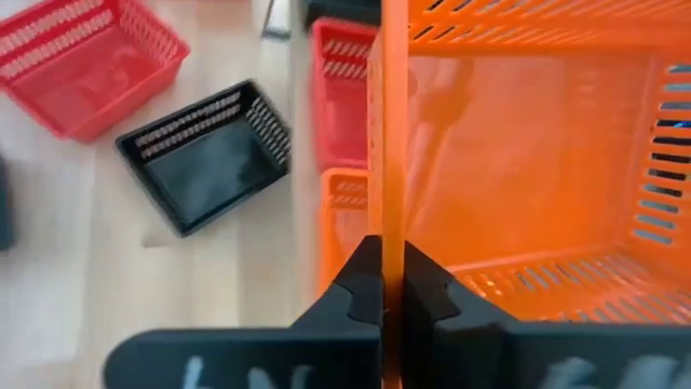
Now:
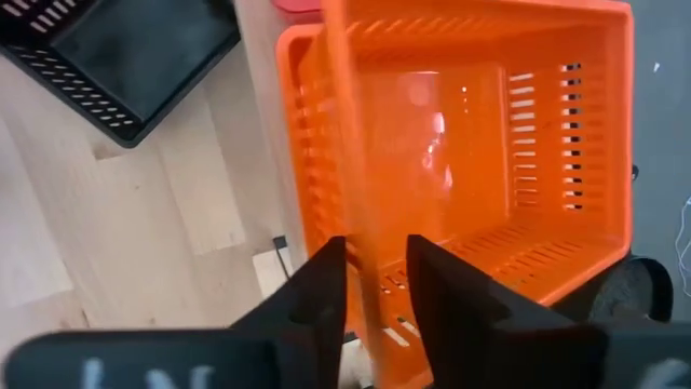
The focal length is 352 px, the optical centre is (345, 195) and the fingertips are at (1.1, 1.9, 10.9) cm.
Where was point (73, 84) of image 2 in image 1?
[154, 192]
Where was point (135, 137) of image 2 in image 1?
[189, 231]
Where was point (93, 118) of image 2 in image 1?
[164, 213]
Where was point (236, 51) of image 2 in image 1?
[274, 186]
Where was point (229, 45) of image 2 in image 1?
[265, 184]
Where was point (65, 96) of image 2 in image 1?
[151, 197]
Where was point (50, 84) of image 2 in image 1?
[144, 188]
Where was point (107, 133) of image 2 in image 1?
[168, 225]
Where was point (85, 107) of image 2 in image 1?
[161, 205]
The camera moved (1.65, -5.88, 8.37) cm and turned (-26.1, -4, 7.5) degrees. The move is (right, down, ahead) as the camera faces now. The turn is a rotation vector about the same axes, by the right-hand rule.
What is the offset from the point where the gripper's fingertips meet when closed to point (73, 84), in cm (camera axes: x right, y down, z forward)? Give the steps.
Match in image 1: (154, 192)
Lens distortion: small
With the camera's turn undone = (154, 192) rotated by (26.1, 4, -7.5) degrees = (159, 49)
Parallax in x = 159 - 73 = 86 px
Pixels from centre = 159 - 345 = -186 px
Depth = (focal length · move right - pixels from centre · move ahead) / parallax = (352 · 1.65 - (-186) · 8.37) / 86 = (580.8 - (-1556.82)) / 86 = 2137.62 / 86 = 24.9 cm
Right of the camera ≈ -19.4 cm
Down from the camera ≈ -7.9 cm
Offset = (right, down, depth) - fingertips = (-19.4, -7.9, 24.9) - (1.1, 1.9, 10.9) = (-20.5, -9.8, 14.0) cm
Between the fingers? no
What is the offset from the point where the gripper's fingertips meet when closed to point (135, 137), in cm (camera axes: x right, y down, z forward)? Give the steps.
Match in image 1: (189, 231)
Lens distortion: small
With the camera's turn undone = (189, 231) rotated by (26.1, 4, -7.5) degrees = (207, 87)
Parallax in x = 207 - 135 = 72 px
Pixels from centre = 207 - 345 = -138 px
Depth = (focal length · move right - pixels from centre · move ahead) / parallax = (352 · 1.65 - (-138) · 8.37) / 72 = (580.8 - (-1155.06)) / 72 = 1735.86 / 72 = 24.1 cm
Right of the camera ≈ -14.5 cm
Down from the camera ≈ -4.0 cm
Offset = (right, down, depth) - fingertips = (-14.5, -4.0, 24.1) - (1.1, 1.9, 10.9) = (-15.6, -5.9, 13.2) cm
Between the fingers? no
